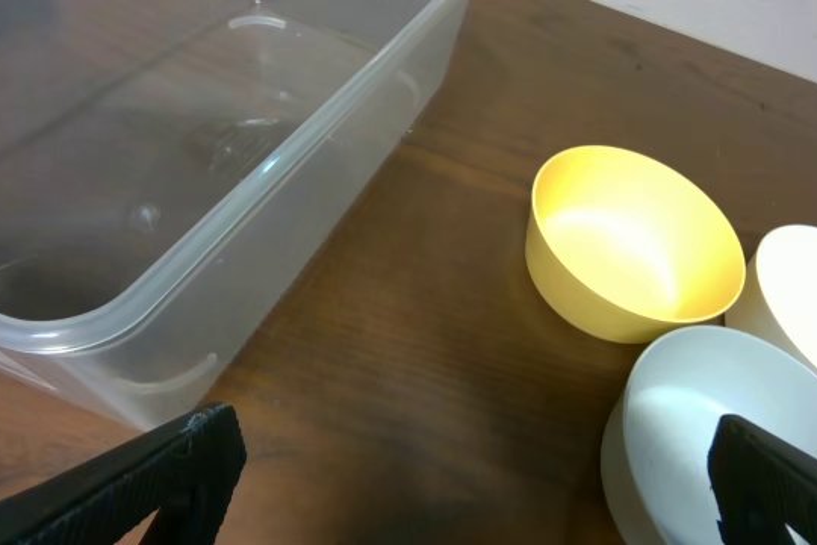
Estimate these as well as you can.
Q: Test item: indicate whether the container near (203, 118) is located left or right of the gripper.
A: left
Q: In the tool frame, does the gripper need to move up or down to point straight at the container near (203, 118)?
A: up
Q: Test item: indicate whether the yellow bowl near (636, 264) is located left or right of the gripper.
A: right
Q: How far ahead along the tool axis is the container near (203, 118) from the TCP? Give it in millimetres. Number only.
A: 229
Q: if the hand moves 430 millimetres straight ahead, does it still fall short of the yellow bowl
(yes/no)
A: no
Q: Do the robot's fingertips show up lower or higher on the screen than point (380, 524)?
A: higher
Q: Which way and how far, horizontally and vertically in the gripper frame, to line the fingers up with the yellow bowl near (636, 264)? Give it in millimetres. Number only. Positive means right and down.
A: [103, 52]
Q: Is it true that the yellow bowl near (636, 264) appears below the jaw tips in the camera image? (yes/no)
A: no
